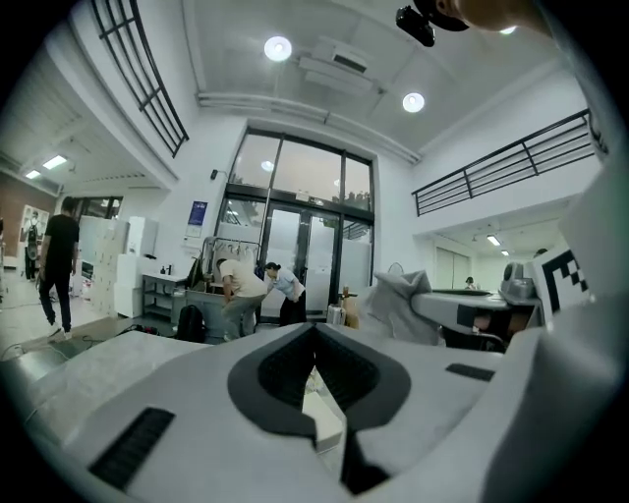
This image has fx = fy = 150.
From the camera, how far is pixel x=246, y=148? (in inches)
about 113.5 inches
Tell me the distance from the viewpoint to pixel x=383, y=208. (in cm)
about 336.3 centimetres
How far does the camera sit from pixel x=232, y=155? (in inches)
about 100.6 inches
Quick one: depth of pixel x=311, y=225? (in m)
about 3.200 metres
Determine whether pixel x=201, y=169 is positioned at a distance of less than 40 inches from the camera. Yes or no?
no
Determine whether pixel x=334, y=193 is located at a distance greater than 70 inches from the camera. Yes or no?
yes
